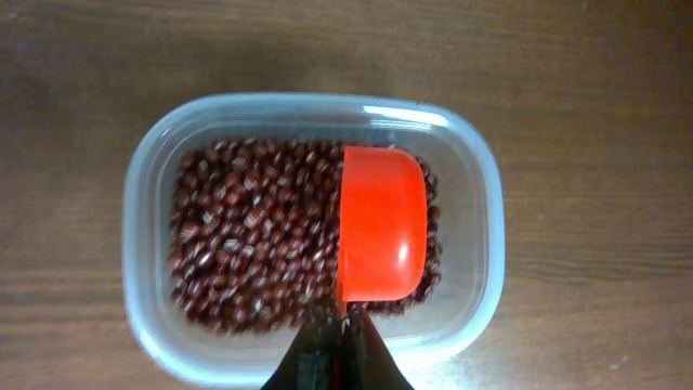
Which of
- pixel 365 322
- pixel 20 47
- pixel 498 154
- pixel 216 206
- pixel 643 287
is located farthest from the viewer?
pixel 643 287

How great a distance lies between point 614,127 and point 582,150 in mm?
38

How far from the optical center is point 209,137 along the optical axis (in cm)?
15.0

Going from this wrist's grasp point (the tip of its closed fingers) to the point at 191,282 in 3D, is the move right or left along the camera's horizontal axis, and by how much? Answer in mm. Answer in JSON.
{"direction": "left", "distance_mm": 66}

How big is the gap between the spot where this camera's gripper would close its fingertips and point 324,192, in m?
0.085

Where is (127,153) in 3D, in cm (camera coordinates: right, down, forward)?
(-12.3, -2.4, 19.9)

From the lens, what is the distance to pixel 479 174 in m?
0.165

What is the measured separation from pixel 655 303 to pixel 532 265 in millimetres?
118

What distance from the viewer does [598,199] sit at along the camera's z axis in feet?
0.882

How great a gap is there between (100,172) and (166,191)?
0.266ft

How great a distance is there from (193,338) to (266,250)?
4.7 centimetres

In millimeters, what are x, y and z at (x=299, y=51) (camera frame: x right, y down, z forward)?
(-28, -91, 224)

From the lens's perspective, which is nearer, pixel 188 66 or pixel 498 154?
pixel 188 66

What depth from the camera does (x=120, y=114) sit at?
7.86 inches

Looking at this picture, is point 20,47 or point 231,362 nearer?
point 231,362

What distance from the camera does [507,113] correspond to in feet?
0.838

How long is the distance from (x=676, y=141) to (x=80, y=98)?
435 mm

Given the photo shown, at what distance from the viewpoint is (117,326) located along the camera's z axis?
0.633 feet

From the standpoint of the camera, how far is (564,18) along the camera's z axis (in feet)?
0.894

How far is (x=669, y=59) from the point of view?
29.4cm

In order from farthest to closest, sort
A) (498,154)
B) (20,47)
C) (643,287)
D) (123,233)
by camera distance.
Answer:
1. (643,287)
2. (498,154)
3. (20,47)
4. (123,233)

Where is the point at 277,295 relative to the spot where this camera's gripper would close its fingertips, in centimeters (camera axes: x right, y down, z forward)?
(-3.0, 1.2, 6.9)

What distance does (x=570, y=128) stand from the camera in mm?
267

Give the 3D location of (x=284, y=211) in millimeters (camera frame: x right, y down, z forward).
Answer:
(-28, 8, 165)

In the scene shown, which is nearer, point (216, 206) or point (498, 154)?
point (216, 206)

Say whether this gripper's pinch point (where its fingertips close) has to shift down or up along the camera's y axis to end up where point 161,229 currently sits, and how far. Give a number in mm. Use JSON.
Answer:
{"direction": "up", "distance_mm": 21}

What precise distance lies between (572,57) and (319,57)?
0.656 feet
